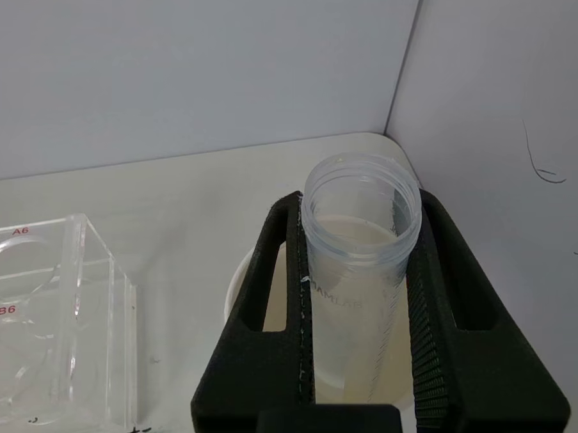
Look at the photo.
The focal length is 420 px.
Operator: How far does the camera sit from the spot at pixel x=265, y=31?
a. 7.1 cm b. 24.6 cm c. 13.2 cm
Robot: b. 24.6 cm
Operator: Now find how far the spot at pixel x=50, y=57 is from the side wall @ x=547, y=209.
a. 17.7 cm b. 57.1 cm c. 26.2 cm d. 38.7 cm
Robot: c. 26.2 cm
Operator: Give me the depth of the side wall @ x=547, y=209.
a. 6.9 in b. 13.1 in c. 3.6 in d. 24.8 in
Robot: a. 6.9 in
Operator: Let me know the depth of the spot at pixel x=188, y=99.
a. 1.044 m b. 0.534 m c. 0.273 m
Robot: c. 0.273 m
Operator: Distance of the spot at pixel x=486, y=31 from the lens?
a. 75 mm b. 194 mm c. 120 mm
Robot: b. 194 mm
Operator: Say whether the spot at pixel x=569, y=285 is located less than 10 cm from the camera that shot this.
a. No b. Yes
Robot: a. No
